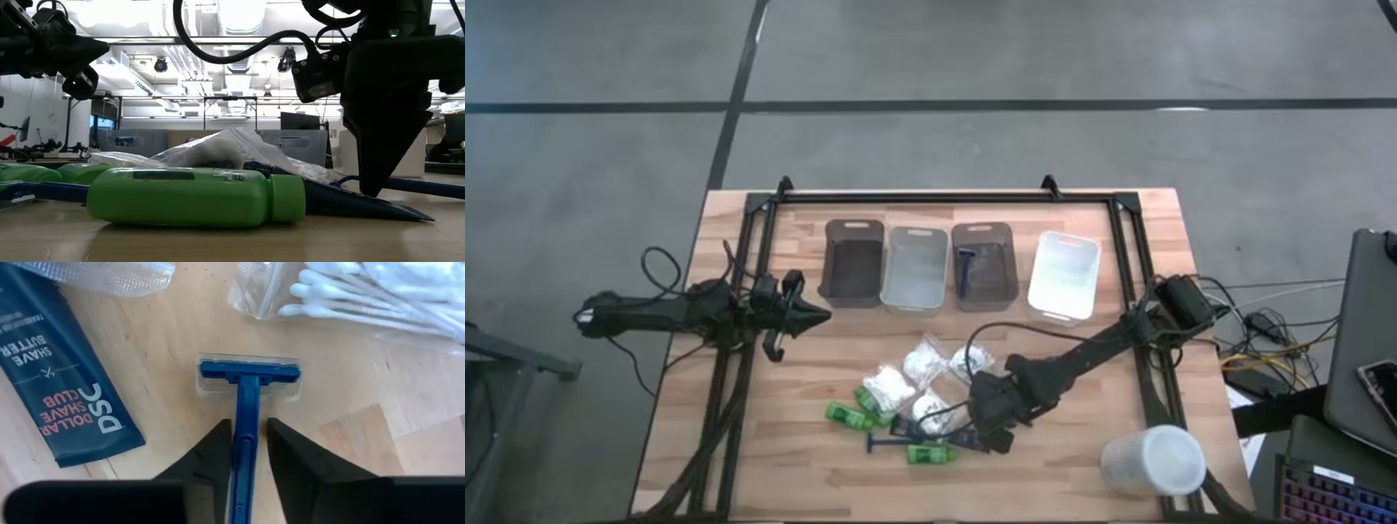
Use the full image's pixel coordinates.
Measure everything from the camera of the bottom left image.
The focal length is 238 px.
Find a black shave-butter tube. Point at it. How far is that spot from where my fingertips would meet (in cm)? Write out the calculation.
Where the fingertips would meet: at (254, 432), depth ≈ 10.9 cm
Black shave-butter tube: at (73, 377), depth ≈ 9.6 cm
Forward = object depth - fingertip depth = 9.6 - 10.9 = -1.3 cm
Right of the fingertips ≈ -7.5 cm
Down from the fingertips ≈ -2.4 cm
Straight-line distance = sqrt(forward^2 + right^2 + down^2) = sqrt((-1.3)^2 + (-7.5)^2 + (-2.4)^2) = 8.0 cm
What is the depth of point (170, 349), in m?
0.103
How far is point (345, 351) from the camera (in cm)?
9.9
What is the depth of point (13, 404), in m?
0.113
